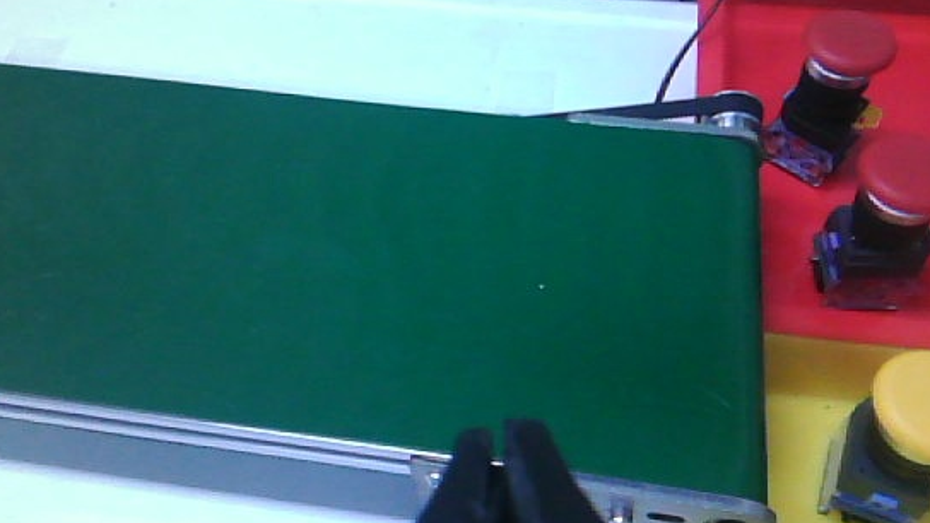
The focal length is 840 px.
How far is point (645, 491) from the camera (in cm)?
25.5
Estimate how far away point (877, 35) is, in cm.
35.3
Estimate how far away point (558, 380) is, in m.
0.277
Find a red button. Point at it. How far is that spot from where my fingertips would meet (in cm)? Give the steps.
Where the fingertips would meet: at (515, 493), depth: about 11.7 cm
Red button: at (853, 43), depth: about 35.2 cm
Forward = object depth - fingertip depth = 35.2 - 11.7 = 23.5 cm
Right of the fingertips: about 14.6 cm
Down from the fingertips: about -12.3 cm
Distance = sqrt(forward^2 + right^2 + down^2) = sqrt(23.5^2 + 14.6^2 + (-12.3)^2) = 30.3 cm
